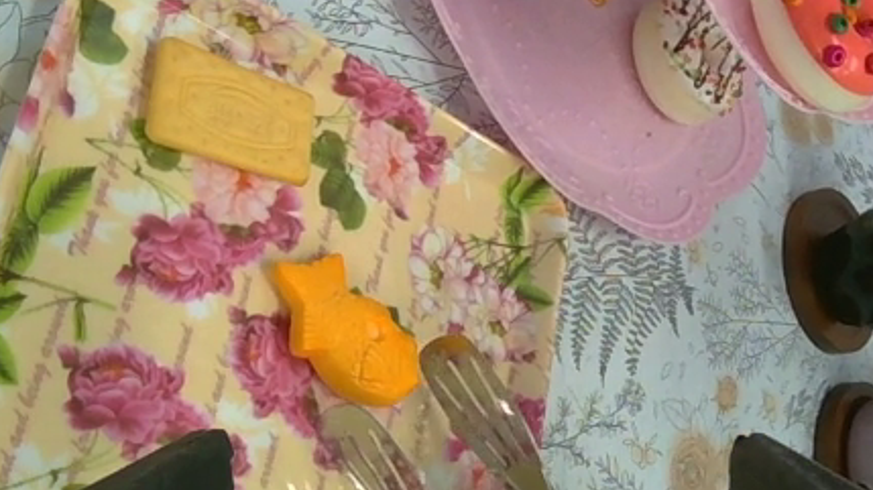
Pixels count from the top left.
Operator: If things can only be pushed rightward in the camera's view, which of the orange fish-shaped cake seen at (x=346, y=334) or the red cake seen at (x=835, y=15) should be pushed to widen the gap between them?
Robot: the red cake
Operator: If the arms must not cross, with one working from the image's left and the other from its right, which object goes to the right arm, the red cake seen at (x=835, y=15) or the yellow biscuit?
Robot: the red cake
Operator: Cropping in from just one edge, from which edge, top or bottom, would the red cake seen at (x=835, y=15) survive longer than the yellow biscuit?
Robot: bottom
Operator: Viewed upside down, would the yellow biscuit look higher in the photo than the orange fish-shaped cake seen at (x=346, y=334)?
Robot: no
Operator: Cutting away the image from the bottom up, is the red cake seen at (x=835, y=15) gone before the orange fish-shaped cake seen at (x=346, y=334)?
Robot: no
